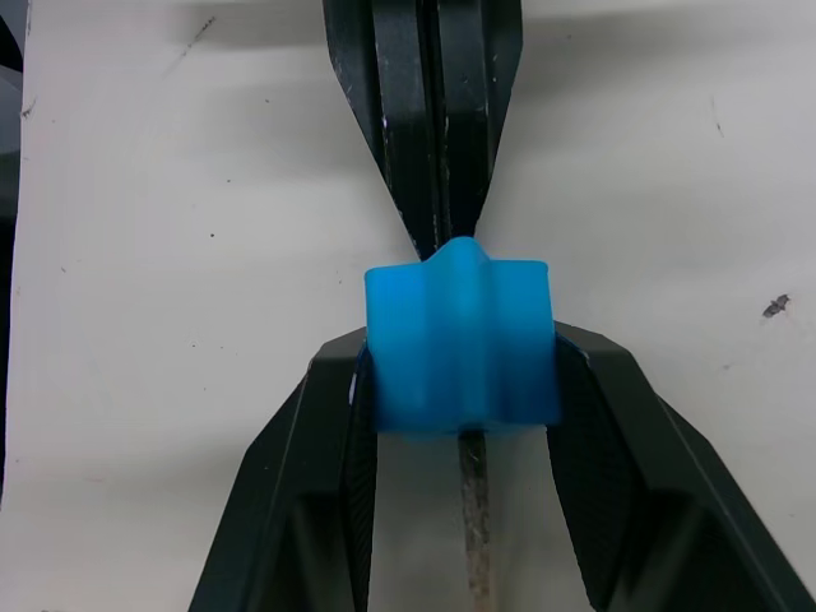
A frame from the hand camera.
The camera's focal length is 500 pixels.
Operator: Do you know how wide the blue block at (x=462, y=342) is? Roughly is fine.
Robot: 3 centimeters
